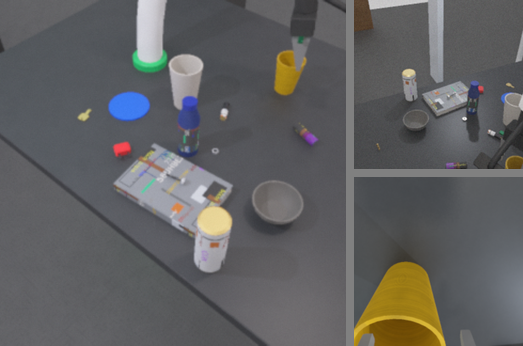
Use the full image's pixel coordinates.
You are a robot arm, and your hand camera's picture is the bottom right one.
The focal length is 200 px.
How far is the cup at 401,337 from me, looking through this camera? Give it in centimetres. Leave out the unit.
17.8
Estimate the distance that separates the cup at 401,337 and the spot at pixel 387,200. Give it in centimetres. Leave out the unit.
12.0
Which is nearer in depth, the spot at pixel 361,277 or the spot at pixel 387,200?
spot at pixel 387,200
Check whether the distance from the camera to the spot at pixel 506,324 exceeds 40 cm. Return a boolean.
false
